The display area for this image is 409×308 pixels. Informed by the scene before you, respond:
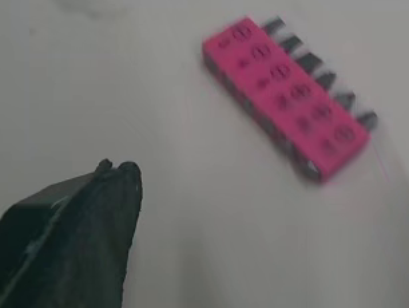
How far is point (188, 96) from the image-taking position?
148mm

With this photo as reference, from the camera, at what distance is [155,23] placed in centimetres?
16.0

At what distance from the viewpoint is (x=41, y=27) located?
0.160 meters

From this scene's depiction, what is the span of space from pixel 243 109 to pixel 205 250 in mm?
41

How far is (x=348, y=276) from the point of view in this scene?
12.3 centimetres

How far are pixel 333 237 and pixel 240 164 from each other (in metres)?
0.030

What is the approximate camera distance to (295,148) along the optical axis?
0.434 ft

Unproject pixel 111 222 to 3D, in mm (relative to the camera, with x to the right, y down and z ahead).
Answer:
(-14, 11, 89)

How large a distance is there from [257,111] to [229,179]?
1.9 cm

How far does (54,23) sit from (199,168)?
64 millimetres

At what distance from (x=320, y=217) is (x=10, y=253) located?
8.1 cm

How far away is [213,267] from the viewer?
125 mm

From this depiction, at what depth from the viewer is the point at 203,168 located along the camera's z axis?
138 millimetres

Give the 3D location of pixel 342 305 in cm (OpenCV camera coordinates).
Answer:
(3.1, 3.4, 11.9)

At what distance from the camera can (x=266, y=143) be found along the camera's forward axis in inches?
5.53

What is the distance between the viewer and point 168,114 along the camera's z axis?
14.6cm

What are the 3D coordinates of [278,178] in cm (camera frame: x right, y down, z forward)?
(1.9, 0.6, 13.6)
